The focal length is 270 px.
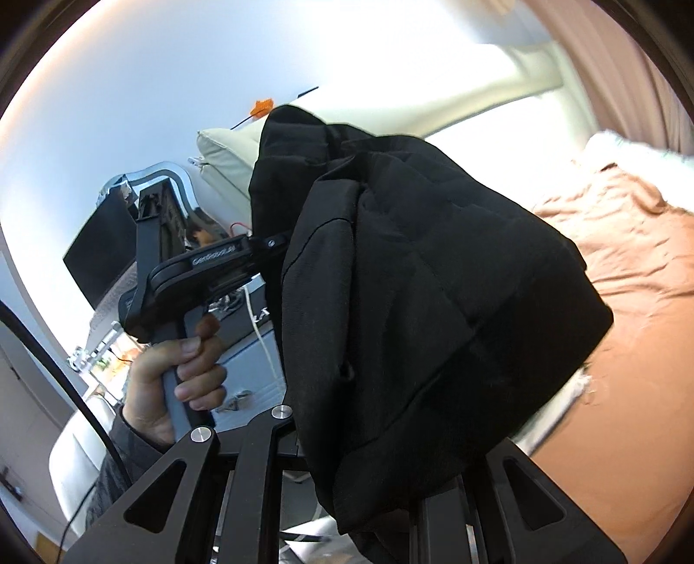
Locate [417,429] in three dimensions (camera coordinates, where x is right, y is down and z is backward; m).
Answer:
(0.017, 0.031, -0.054)

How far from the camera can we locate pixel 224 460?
6.5cm

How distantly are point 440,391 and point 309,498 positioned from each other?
0.843 feet

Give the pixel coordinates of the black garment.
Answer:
(417, 304)

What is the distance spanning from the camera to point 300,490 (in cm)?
22.4

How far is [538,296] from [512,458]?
0.044 metres

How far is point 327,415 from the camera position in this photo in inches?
2.59

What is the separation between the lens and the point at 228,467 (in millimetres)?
67

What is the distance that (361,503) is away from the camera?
0.054 metres

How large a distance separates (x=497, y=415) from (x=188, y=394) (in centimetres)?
20.5

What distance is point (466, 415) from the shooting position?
5.1 centimetres

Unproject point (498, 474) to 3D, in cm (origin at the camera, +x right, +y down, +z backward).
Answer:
(3.9, 4.6, -4.8)

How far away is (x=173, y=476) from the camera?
50 mm

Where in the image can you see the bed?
(642, 260)

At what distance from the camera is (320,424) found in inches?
2.58
